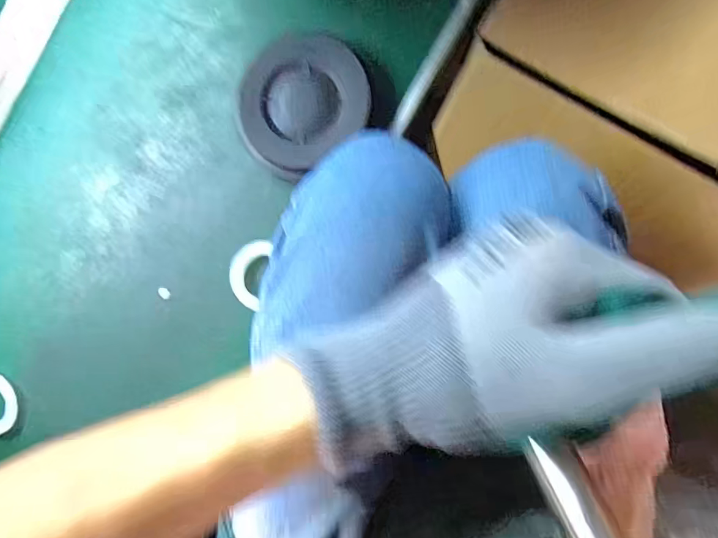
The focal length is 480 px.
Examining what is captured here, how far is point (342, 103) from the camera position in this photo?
390 mm

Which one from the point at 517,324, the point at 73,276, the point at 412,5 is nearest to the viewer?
the point at 517,324

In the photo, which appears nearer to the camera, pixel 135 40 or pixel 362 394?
pixel 362 394

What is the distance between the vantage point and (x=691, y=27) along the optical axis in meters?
0.340

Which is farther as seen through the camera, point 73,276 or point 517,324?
point 73,276

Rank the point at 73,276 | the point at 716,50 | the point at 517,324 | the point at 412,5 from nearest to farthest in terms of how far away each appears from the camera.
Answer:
the point at 517,324
the point at 716,50
the point at 412,5
the point at 73,276

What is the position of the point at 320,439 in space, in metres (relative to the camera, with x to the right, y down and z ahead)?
(-0.013, 0.059, 0.164)

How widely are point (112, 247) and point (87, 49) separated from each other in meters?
0.186

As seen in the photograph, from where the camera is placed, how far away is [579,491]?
16.7cm

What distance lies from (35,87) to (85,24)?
0.247 feet

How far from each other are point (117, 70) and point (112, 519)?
407mm

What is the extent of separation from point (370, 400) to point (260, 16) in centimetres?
37.6

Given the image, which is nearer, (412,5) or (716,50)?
(716,50)

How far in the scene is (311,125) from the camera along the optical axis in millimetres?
396

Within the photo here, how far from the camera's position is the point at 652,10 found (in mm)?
350

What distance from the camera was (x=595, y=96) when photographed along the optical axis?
0.361 metres

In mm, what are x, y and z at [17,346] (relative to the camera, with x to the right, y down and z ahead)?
(-321, 73, 448)

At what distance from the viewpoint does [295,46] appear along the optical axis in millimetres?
394

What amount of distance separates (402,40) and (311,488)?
35.5cm

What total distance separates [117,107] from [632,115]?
0.432 meters

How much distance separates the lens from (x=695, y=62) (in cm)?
33.9

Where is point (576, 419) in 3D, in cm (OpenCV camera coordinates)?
(6.7, 4.7, 14.8)

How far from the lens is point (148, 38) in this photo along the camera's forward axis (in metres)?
0.435
